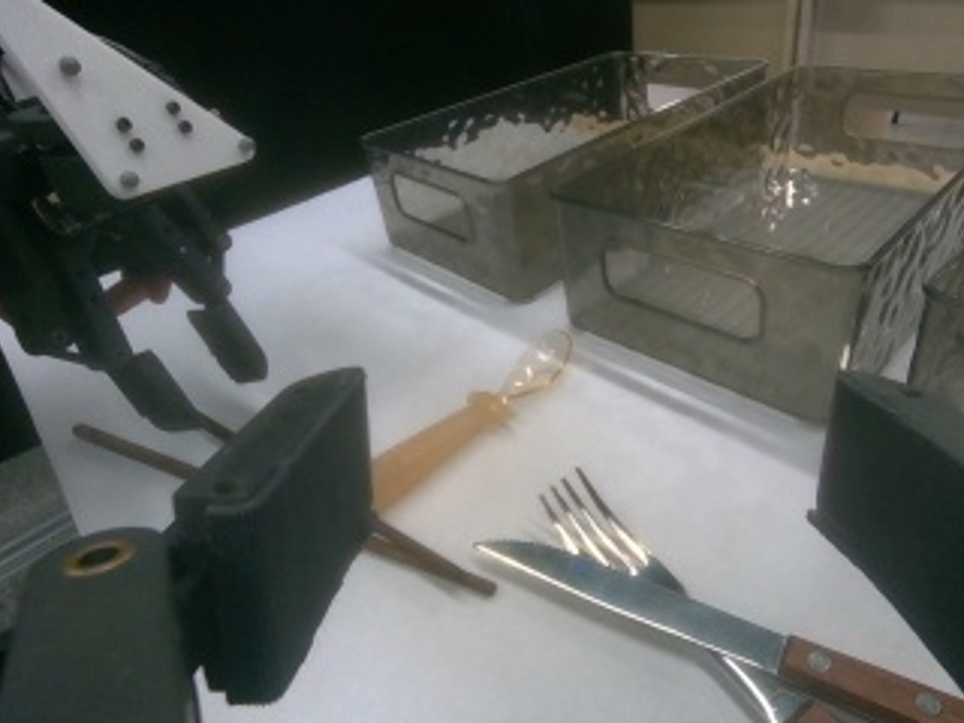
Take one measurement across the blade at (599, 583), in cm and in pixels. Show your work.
True span: about 10.0 cm
Endpoints: (497, 542), (782, 657)
Span in the image = sqrt((782 - 497)^2 + (657 - 542)^2) = 307 px
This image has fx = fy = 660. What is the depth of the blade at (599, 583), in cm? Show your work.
Depth = focal length * true span / span in the image = 660 * 10.0 / 307 = 21.5 cm
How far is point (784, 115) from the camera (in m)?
0.464
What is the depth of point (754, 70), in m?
0.458
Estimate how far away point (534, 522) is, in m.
0.253
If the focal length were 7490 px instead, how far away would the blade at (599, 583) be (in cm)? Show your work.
Depth = focal length * true span / span in the image = 7490 * 10.0 / 307 = 244.0 cm
